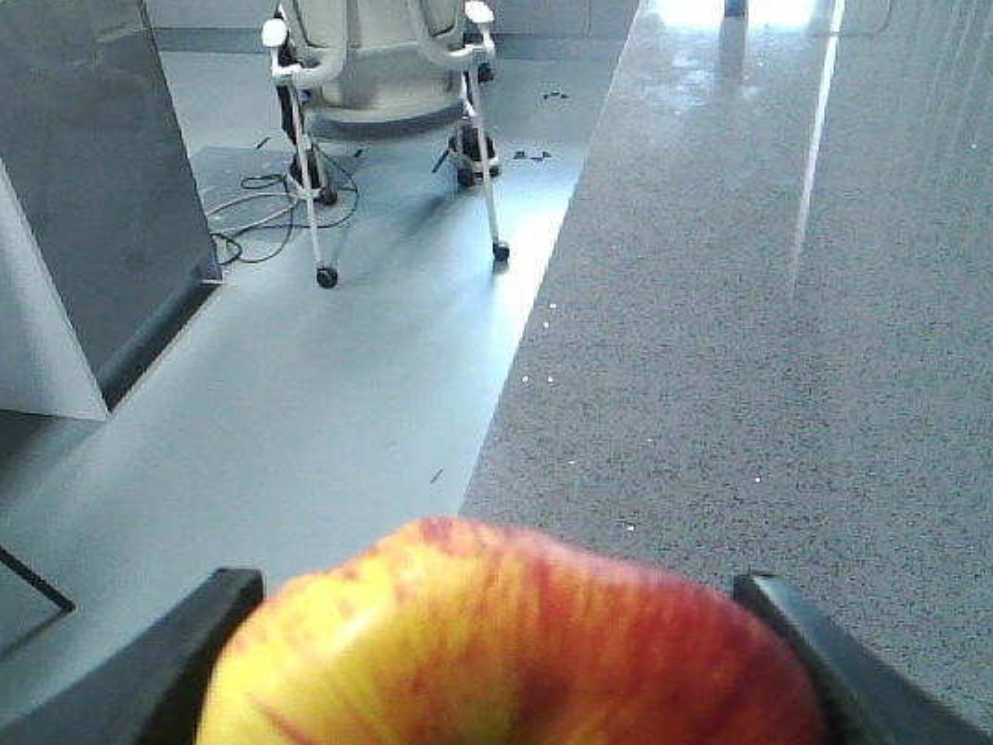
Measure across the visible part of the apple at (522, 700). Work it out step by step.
Actual span ≈ 6.1 cm
Endpoints: (206, 700), (816, 700)
Apparent span = 816 - 206 = 610 px
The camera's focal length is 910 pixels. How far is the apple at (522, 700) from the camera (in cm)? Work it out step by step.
Depth = focal length × actual span / apparent span = 910 × 6.1 / 610 = 9.1 cm
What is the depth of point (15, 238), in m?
1.874
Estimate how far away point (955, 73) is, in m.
1.297
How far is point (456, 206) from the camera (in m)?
2.930
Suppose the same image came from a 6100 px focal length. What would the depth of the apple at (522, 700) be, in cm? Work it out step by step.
Depth = focal length × actual span / apparent span = 6100 × 6.1 / 610 = 61.0 cm
